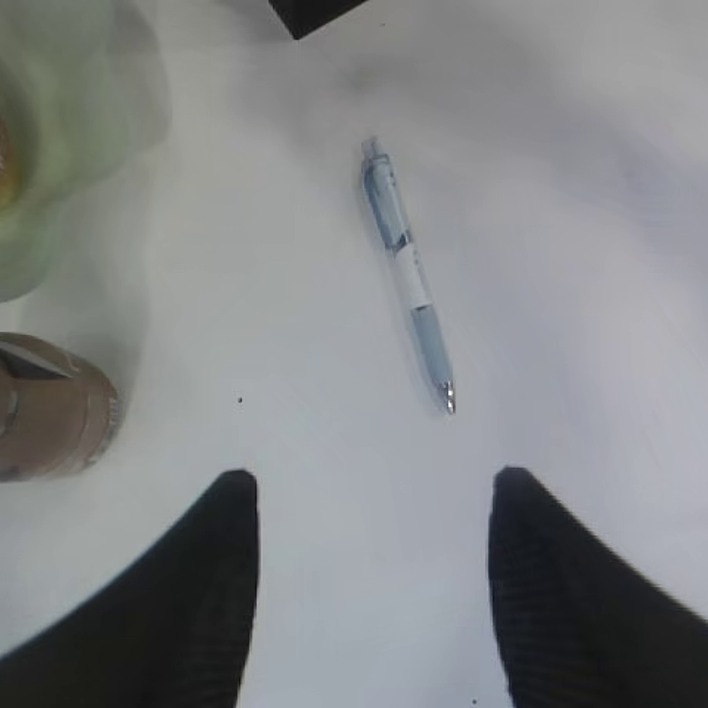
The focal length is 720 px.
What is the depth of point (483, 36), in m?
0.40
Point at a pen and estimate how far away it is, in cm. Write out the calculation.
Pixel: (382, 191)
Endpoints: (367, 142), (449, 412)
Span in pixels = sqrt((449 - 367)**2 + (412 - 142)**2) = 282 px
Real span ~ 14.9 cm
Depth = focal length * real span / span in pixels = 720 * 14.9 / 282 = 38.0 cm
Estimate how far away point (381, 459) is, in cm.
35.7
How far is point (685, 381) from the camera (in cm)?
37.6
